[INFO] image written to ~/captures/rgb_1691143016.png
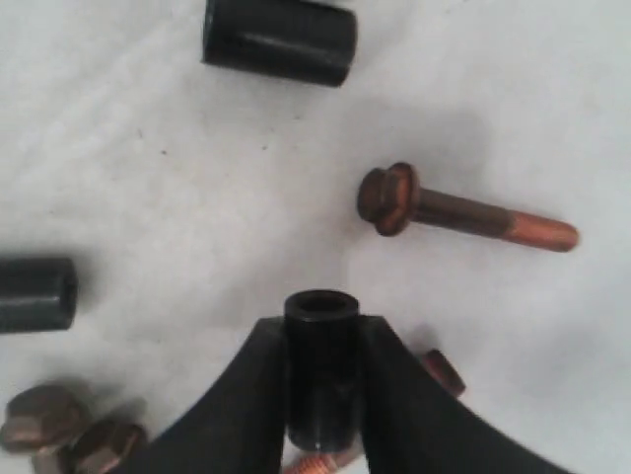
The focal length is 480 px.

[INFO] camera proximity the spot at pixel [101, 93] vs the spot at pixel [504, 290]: the spot at pixel [101, 93]
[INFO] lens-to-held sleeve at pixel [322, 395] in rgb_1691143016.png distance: 102mm
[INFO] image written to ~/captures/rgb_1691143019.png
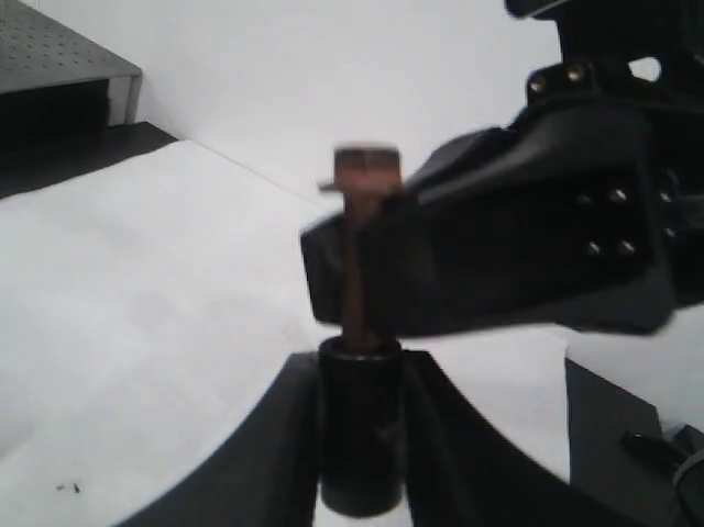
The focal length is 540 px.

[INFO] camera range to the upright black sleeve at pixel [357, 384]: 103mm
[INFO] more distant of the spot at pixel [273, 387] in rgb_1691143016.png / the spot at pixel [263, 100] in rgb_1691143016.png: the spot at pixel [263, 100] in rgb_1691143016.png
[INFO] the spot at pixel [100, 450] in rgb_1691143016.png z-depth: 115mm
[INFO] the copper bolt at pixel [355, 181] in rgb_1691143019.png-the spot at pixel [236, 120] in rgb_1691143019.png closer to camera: the copper bolt at pixel [355, 181] in rgb_1691143019.png
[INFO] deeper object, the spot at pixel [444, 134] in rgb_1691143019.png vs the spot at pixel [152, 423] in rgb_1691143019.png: the spot at pixel [444, 134] in rgb_1691143019.png
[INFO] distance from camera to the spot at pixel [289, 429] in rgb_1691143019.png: 84mm
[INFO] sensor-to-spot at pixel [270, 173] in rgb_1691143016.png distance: 116mm
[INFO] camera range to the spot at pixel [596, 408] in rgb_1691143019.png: 633mm
